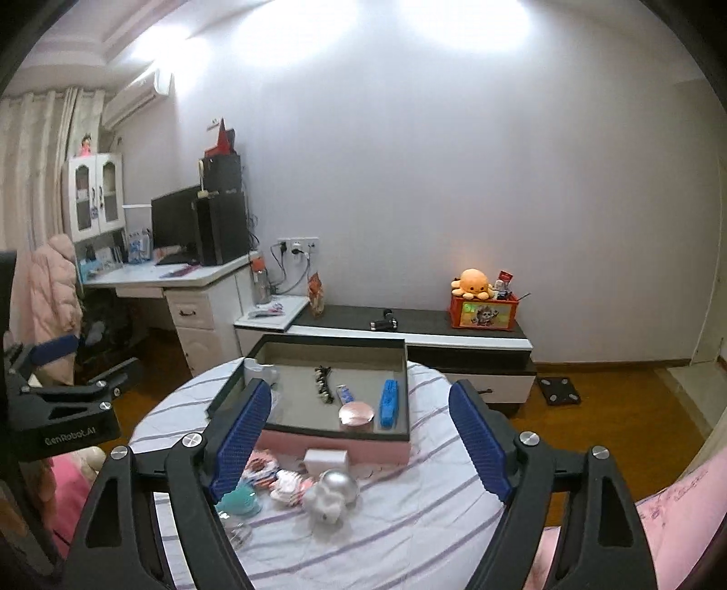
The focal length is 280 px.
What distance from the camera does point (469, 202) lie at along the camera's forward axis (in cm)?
127.6

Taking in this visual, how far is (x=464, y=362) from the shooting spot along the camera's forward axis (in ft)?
3.996

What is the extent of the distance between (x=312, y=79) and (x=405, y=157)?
27.89 inches

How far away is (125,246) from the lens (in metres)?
1.780

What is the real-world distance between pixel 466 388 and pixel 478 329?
1317 mm

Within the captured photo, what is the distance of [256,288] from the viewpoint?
1538mm

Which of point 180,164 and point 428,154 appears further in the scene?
point 180,164

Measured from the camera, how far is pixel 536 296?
137.8 centimetres

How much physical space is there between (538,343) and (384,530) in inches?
65.12

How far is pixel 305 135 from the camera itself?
1279 mm

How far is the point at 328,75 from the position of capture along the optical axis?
1.115 m

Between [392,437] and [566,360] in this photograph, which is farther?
[566,360]

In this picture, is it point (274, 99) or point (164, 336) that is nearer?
point (274, 99)

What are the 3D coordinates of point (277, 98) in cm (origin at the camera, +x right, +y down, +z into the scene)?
(-46.0, -120.9, 120.8)

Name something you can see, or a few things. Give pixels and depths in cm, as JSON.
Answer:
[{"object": "rose-gold compact", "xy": [357, 414], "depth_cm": 34.3}, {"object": "black hair clip", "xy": [323, 386], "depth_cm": 45.8}, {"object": "small white box", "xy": [325, 461], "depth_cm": 29.5}, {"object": "pink tray", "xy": [386, 449], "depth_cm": 31.3}, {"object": "blue bar", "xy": [389, 404], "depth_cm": 40.8}, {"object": "silver ball", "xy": [339, 486], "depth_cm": 26.1}]

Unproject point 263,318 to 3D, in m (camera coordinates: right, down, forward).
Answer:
(-0.492, 0.041, 1.398)

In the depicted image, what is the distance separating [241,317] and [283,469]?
123.1 cm

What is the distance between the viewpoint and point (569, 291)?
131.6 centimetres
